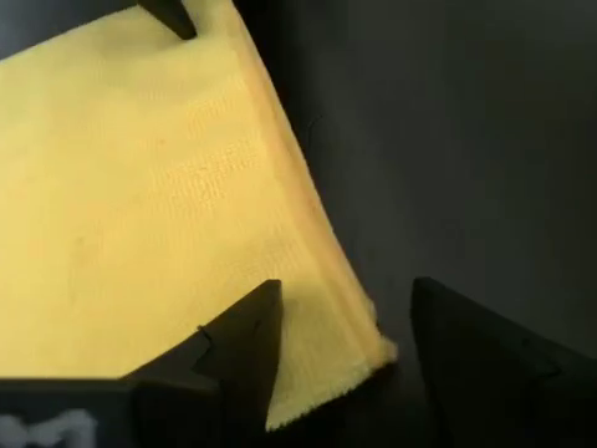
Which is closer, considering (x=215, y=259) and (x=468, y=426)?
(x=468, y=426)

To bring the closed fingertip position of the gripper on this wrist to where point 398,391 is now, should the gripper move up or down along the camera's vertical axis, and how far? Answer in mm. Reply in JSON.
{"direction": "down", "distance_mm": 21}

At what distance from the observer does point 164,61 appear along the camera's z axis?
147mm

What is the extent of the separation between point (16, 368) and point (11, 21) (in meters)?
0.172

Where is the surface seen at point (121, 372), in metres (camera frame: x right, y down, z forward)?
(-0.047, 0.039, 0.107)

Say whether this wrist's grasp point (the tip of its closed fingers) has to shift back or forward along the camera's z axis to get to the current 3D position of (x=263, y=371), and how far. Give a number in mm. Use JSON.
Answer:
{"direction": "back", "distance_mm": 27}

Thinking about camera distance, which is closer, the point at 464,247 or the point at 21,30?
the point at 464,247

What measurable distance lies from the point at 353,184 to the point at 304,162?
1.7 cm

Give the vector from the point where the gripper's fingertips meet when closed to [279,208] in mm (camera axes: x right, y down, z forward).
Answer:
(-19, -23, 5)

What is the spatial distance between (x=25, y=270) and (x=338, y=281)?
0.097 m

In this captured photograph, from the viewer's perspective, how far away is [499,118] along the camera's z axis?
11.6cm

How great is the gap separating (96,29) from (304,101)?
97mm

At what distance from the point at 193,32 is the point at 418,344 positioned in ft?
0.429

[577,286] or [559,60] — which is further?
[559,60]

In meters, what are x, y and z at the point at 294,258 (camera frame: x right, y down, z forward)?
(-0.001, 0.009, 0.107)

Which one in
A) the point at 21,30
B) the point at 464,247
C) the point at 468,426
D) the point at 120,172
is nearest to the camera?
the point at 468,426

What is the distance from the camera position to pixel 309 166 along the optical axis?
0.398 feet

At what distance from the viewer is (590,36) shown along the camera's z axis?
122 millimetres

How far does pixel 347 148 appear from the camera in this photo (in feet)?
0.404

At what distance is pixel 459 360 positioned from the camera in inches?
3.09

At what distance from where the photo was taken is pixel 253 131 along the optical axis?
0.125 m

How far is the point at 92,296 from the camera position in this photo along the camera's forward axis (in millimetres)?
116

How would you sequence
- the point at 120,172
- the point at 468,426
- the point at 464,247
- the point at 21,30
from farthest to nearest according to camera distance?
1. the point at 21,30
2. the point at 120,172
3. the point at 464,247
4. the point at 468,426

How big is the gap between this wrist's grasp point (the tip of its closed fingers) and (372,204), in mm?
26

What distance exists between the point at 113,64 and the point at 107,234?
0.071 m

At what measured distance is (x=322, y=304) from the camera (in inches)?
3.97

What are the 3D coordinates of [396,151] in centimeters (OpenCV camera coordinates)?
(2.9, -2.2, 11.9)
